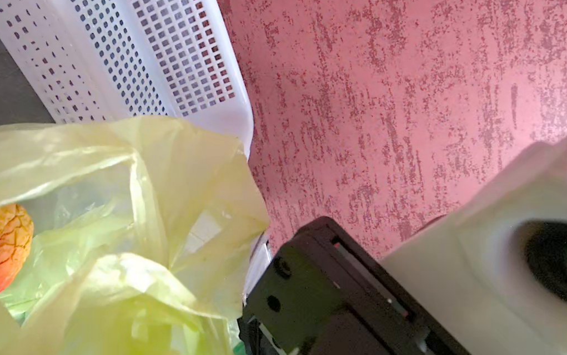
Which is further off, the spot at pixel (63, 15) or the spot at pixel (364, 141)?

The spot at pixel (364, 141).

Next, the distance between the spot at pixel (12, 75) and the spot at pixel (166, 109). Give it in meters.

0.239 meters.

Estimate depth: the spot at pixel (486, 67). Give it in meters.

0.676 meters.

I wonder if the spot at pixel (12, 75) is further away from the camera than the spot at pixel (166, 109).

No.

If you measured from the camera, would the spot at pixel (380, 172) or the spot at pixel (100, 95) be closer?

The spot at pixel (100, 95).

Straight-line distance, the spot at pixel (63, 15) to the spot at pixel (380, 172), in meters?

0.632 meters.

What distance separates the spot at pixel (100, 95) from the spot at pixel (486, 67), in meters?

0.614 meters.

